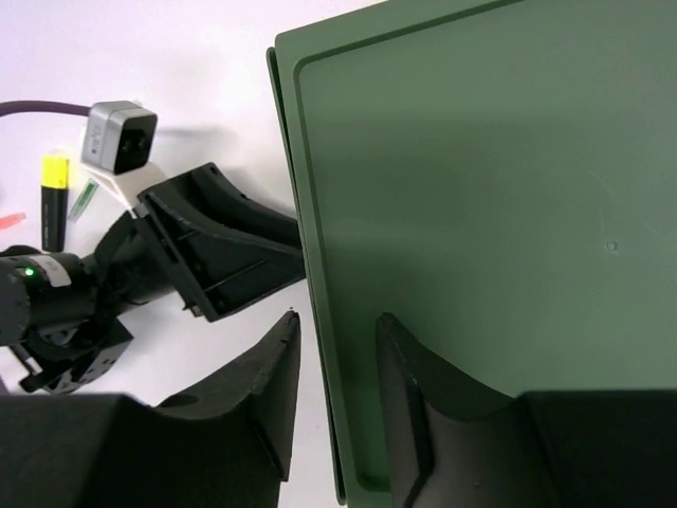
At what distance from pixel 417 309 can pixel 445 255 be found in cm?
2.1

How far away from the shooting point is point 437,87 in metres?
0.130

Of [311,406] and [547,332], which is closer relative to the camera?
[547,332]

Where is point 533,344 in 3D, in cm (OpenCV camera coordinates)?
(6.1, 2.8, 13.4)

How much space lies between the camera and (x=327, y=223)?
5.87 inches

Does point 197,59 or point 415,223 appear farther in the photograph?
point 197,59

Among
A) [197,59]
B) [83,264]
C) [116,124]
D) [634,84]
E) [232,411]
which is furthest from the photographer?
[197,59]

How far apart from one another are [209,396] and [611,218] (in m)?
0.119

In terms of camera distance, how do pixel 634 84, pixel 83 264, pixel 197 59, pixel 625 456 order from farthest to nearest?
pixel 197 59
pixel 83 264
pixel 634 84
pixel 625 456

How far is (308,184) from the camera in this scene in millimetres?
148

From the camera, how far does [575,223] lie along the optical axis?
12.5cm

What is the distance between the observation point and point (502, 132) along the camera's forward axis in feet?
0.417

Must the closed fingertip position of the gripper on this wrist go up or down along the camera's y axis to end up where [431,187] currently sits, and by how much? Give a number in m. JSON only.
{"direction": "up", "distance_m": 0.045}

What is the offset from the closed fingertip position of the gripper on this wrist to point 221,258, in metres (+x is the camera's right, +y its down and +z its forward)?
(-0.083, -0.022, 0.139)

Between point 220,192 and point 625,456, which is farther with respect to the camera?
point 220,192

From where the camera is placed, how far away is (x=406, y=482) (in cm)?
8.1

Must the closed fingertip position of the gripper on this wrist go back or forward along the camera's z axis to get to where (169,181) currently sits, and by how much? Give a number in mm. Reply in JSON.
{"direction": "forward", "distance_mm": 141}

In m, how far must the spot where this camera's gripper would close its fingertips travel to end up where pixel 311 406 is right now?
0.284

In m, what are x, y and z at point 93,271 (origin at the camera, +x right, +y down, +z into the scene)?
(-0.189, 0.009, 0.308)

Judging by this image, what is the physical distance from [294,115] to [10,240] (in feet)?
1.667

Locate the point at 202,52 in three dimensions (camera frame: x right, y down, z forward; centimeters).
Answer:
(-13.9, -19.9, 39.8)

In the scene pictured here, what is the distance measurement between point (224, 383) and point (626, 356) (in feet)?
0.389

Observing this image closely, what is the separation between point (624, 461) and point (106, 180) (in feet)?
1.056

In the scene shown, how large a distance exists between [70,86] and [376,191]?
1.509 ft

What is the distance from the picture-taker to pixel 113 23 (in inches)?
16.59

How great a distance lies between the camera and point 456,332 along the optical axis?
14.1 centimetres

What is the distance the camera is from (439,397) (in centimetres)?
7.4
